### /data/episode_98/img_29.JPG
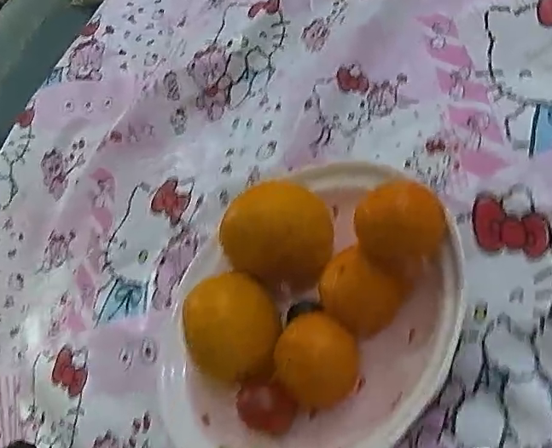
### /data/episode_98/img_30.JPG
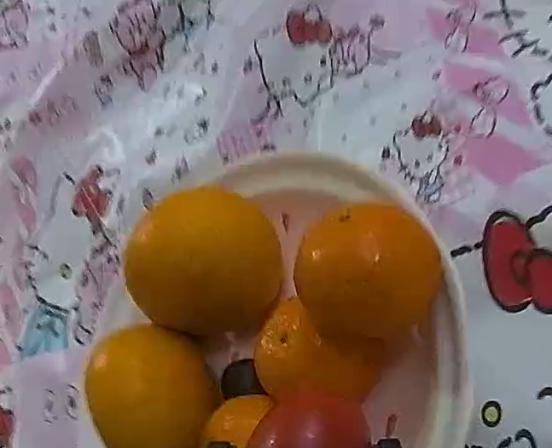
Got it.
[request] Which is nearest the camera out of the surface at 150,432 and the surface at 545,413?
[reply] surface at 545,413
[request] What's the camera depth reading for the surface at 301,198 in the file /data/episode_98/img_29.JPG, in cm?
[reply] 29.4
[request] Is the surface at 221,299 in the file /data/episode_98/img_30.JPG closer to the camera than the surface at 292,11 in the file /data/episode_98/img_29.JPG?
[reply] Yes
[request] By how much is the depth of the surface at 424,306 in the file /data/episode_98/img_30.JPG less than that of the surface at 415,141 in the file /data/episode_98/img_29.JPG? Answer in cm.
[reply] 16.6
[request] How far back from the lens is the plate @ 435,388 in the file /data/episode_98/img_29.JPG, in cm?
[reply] 20.1
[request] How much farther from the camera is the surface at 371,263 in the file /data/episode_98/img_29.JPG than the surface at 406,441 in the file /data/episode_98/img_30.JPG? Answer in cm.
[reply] 9.7
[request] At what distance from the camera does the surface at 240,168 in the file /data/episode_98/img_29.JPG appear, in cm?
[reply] 37.7
